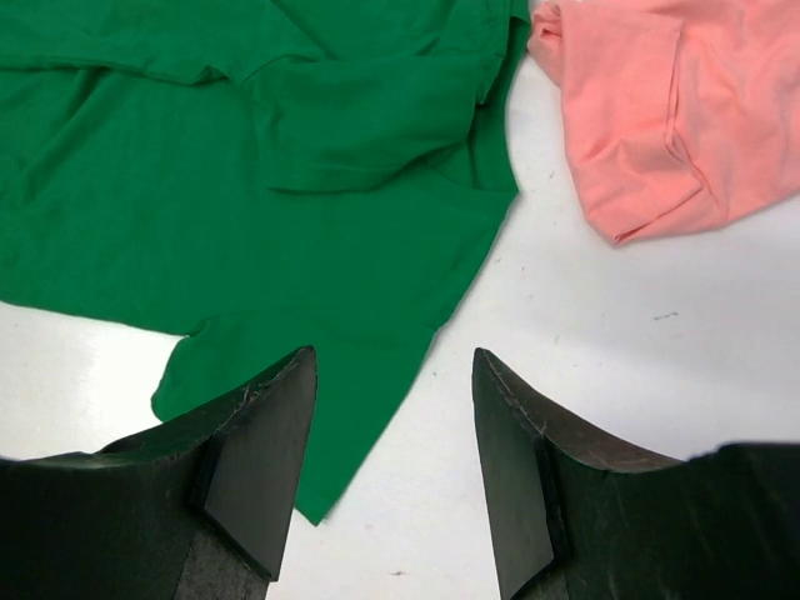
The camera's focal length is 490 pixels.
Operator: Versus the green cloth located at (256, 180), is the pink shirt located at (681, 88) further right or further left in the image?
Robot: right
Operator: In the camera image, is the pink shirt located at (681, 88) up or down from the green cloth located at (256, 180)?
Robot: up
